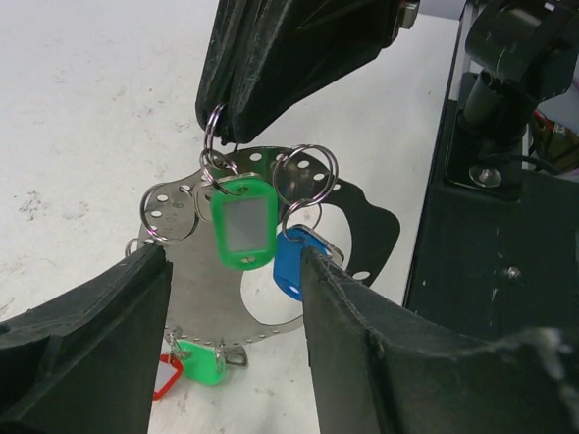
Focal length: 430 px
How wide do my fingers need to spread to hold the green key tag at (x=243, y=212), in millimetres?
~21 millimetres.
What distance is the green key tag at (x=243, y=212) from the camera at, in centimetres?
~14.0 centimetres.
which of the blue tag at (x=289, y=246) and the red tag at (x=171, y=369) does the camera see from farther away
The red tag.
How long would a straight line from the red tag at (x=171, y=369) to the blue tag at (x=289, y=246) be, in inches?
~7.9 inches.
